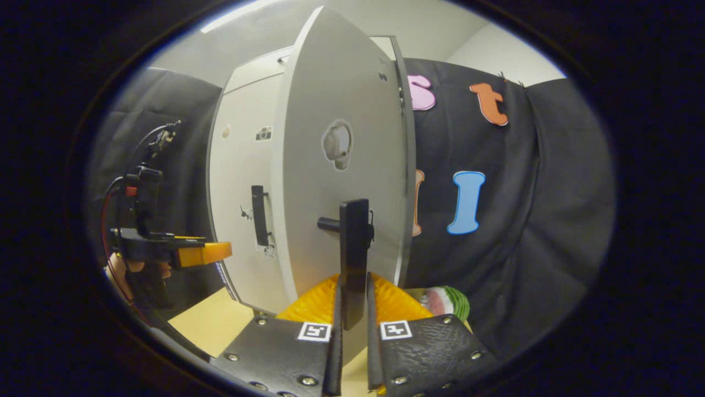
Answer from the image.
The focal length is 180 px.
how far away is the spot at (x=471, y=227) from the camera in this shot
53.4 cm
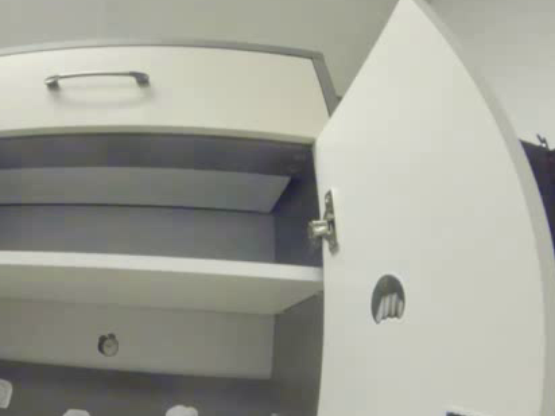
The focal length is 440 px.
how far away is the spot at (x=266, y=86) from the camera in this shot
42.7 cm
